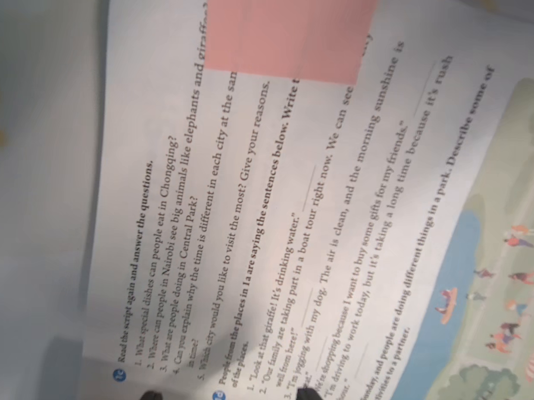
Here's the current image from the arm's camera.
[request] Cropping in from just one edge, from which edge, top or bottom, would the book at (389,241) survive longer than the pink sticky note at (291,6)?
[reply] top
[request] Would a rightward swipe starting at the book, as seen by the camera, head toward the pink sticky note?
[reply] no
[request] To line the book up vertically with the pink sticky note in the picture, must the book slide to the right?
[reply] no
